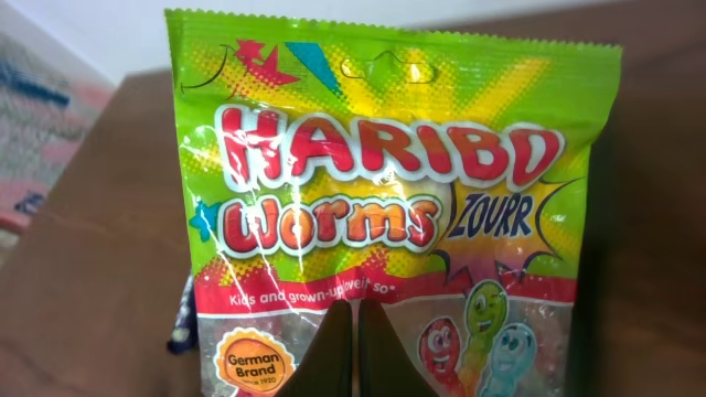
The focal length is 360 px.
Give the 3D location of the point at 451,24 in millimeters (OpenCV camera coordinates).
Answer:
(129, -217, 449)

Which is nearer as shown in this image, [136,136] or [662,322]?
[662,322]

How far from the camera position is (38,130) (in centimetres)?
87.8

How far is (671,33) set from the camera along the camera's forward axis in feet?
1.07

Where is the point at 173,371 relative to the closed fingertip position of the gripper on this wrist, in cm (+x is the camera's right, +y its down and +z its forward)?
(-18.8, 15.2, 28.6)

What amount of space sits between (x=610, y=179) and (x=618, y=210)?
0.092ft

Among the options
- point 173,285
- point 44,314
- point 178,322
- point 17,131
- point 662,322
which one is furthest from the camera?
point 17,131

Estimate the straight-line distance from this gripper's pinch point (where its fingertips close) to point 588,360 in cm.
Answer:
23.7

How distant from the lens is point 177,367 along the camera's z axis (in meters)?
0.38

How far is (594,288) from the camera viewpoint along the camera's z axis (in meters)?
0.26

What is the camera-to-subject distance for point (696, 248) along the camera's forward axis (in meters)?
0.25

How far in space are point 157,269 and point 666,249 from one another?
0.52m

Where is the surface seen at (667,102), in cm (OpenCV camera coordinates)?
(27.0, -8.1, 30.1)

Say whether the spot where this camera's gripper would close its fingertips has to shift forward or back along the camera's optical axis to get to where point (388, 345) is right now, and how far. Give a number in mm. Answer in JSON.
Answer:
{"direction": "back", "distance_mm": 27}

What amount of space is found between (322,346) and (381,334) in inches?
0.49

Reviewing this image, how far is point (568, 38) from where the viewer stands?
0.37 metres

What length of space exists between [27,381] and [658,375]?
681mm

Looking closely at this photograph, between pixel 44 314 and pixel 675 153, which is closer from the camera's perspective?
pixel 675 153

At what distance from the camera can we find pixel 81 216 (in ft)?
1.96

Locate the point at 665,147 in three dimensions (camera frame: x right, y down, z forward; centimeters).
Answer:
(25.5, -4.0, 28.6)

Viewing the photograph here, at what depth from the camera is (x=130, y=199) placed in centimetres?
56.0

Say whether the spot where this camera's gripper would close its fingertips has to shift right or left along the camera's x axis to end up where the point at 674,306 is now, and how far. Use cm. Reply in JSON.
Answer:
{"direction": "right", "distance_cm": 21.9}

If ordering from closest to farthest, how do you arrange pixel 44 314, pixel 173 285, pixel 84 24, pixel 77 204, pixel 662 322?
pixel 662 322 → pixel 173 285 → pixel 44 314 → pixel 77 204 → pixel 84 24

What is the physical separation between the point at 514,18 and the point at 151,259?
544 mm

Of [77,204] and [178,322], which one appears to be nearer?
[178,322]

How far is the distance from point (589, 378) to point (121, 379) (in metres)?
0.46

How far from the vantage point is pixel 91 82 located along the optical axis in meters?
0.95
